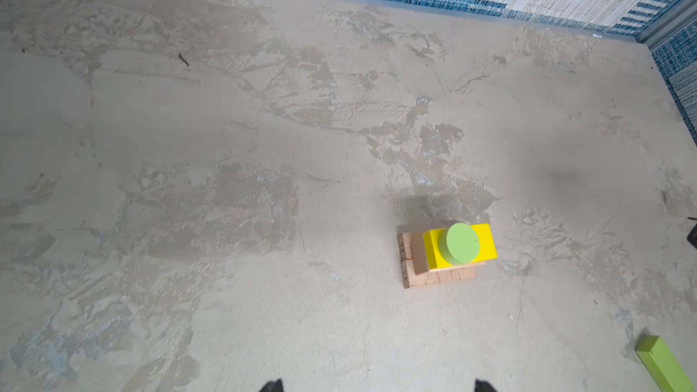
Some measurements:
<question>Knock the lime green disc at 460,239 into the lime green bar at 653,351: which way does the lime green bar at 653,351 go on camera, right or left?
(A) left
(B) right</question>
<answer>B</answer>
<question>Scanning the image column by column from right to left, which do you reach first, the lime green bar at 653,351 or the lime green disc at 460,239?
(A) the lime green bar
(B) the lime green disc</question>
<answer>A</answer>
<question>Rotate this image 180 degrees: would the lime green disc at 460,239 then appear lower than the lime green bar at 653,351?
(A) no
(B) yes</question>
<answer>B</answer>
